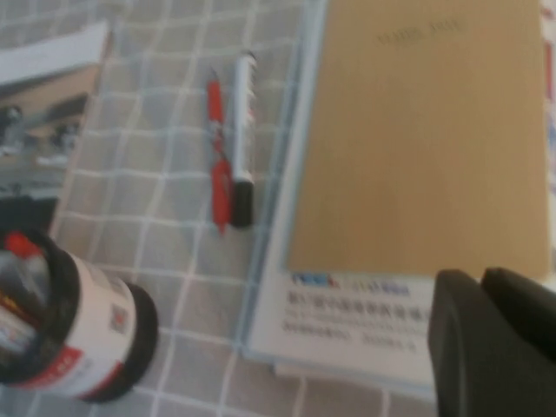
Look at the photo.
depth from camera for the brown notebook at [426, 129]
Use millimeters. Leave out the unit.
328
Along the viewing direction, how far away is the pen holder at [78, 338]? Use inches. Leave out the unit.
11.5
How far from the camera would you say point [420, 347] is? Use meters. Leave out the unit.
0.282
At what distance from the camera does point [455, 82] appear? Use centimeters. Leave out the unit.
33.2
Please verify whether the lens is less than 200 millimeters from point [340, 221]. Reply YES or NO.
NO
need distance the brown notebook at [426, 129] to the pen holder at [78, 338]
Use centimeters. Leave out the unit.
23.8
